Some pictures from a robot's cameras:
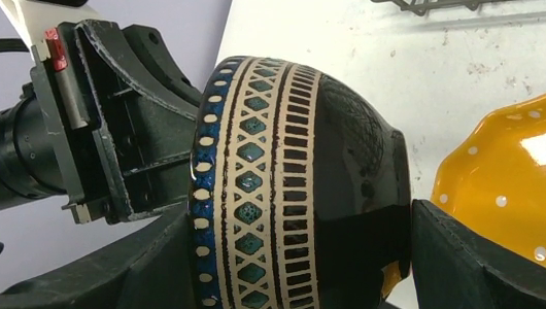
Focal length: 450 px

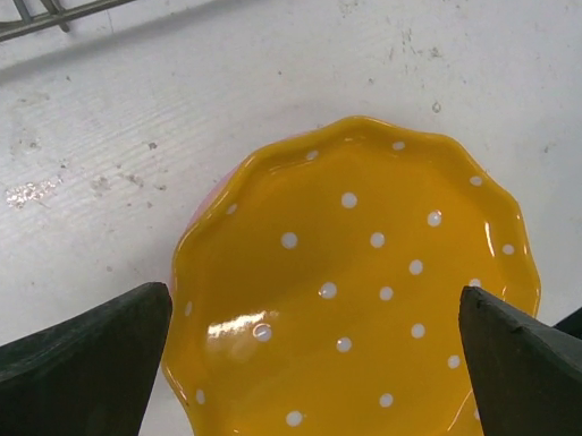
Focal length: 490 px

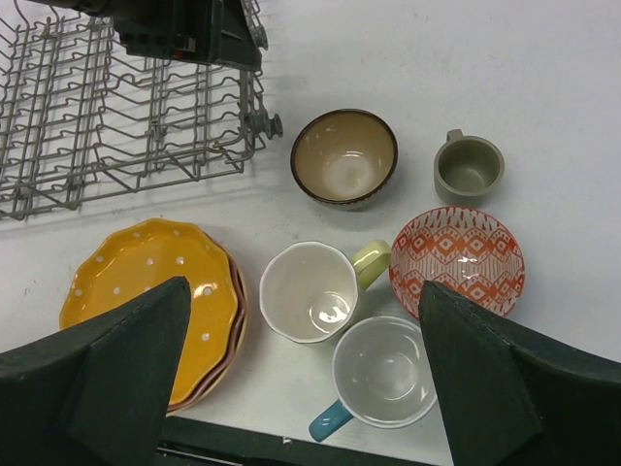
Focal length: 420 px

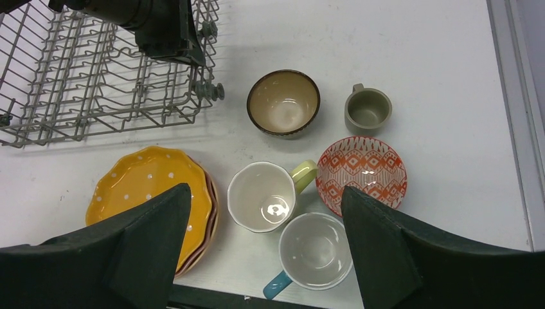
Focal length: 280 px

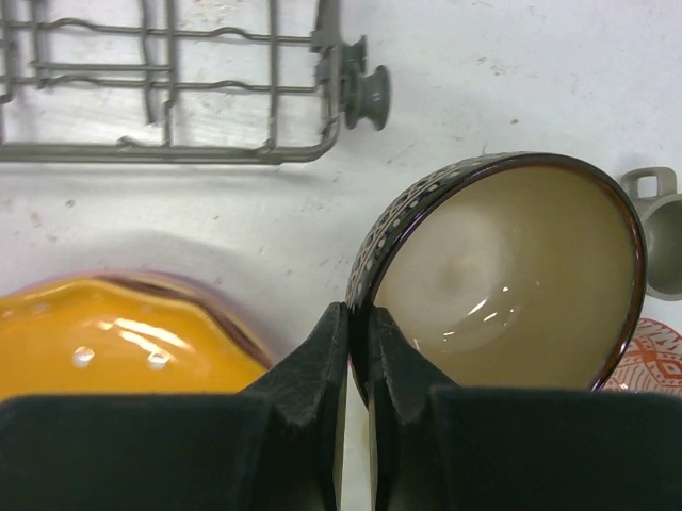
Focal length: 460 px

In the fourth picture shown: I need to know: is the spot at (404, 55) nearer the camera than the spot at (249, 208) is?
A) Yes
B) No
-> B
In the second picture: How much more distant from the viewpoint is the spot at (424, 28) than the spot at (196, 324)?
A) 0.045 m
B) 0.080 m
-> B
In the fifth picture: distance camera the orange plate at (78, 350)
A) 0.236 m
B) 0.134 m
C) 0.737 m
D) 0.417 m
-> A
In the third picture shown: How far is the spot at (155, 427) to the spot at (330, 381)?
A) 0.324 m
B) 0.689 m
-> A
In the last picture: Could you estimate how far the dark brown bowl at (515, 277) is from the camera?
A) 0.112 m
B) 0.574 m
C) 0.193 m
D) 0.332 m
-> C
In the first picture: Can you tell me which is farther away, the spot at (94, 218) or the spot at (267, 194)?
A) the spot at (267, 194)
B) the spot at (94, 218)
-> B
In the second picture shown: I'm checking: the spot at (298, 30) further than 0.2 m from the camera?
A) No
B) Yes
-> B
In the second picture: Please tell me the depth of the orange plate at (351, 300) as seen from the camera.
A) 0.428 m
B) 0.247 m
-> B
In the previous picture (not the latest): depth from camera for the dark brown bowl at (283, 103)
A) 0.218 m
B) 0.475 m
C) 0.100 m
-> B
